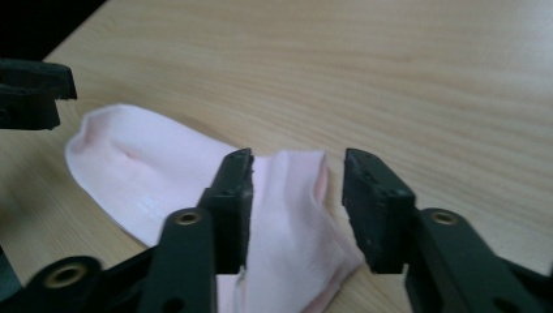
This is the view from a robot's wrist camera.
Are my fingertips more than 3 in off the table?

Nope

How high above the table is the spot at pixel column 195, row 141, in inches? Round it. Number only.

1

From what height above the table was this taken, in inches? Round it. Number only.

6

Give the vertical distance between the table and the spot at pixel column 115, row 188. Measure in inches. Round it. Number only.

1

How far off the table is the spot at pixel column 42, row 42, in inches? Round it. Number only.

0

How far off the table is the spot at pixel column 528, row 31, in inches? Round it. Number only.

0

